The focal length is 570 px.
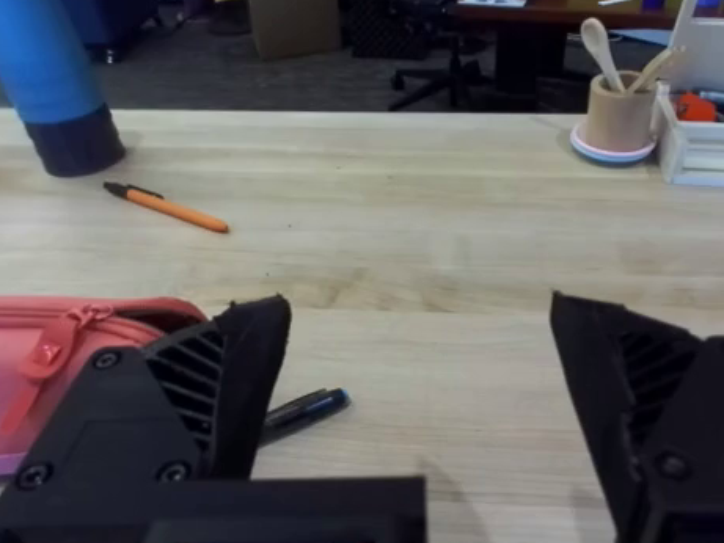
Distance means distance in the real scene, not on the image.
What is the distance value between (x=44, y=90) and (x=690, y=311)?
552mm

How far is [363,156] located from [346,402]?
0.970ft

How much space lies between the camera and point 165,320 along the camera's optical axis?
0.329 meters

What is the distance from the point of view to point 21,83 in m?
0.521

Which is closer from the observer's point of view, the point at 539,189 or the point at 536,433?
the point at 536,433

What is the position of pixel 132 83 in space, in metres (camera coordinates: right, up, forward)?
(-1.214, 1.004, 3.180)

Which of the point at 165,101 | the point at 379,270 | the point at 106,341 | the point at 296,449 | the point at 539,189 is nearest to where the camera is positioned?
the point at 106,341

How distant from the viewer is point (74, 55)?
0.529 m

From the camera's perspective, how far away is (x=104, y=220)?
0.515 metres

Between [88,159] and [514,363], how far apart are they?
1.463 ft

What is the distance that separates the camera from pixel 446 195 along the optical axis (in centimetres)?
50.5

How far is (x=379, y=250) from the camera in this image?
17.87 inches

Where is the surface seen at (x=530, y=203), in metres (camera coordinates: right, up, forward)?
(0.146, 0.059, 0.487)

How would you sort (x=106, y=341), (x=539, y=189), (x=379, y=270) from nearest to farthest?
(x=106, y=341) < (x=379, y=270) < (x=539, y=189)

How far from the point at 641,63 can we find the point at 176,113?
2585mm

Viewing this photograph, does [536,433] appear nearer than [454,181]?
Yes

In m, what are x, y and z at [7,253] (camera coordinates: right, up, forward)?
(-0.283, 0.015, 0.490)

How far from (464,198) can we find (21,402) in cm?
35.0

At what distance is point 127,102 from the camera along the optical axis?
2984 mm

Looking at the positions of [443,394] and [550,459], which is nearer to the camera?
[550,459]

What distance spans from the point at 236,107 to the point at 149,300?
8.887 ft

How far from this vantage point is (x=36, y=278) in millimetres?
461

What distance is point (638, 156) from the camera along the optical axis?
50.7 cm
